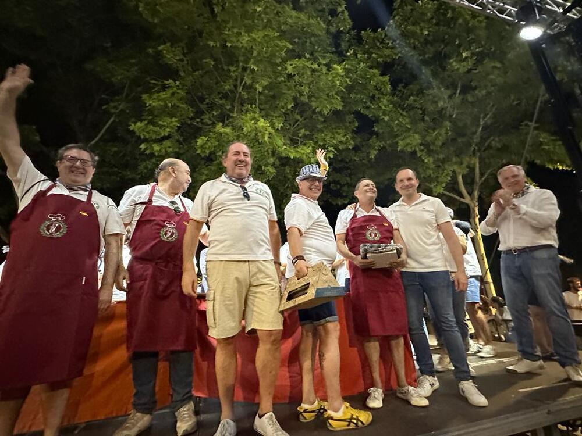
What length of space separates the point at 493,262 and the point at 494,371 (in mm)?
12688

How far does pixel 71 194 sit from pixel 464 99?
10173mm

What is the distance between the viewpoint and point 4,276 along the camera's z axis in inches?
96.0

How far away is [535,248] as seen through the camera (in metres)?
3.75

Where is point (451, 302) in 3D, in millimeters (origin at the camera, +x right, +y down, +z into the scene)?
(1387, 728, 3412)

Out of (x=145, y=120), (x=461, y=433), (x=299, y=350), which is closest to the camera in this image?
(x=461, y=433)

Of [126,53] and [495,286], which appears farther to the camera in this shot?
[495,286]

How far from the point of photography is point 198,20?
8.33m

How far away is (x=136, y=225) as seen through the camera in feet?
10.0

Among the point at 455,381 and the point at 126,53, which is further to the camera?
the point at 126,53

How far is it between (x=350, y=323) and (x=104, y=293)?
211cm

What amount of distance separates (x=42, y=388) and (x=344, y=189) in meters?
9.41

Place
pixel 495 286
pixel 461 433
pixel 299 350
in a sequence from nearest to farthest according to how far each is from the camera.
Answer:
pixel 461 433 < pixel 299 350 < pixel 495 286

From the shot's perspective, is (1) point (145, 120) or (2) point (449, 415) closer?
(2) point (449, 415)

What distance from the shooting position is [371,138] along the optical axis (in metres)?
10.8

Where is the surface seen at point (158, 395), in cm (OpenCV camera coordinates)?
(-109, 146, 325)

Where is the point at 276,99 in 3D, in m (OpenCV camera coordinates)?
(-0.33, -2.62, 8.72)

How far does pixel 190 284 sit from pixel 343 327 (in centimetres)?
155

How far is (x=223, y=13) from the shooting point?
8297 mm

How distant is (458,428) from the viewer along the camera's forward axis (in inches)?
104

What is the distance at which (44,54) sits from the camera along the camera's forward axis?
9.13 meters

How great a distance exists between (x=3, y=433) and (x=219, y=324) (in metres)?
1.39

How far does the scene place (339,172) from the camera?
1158cm
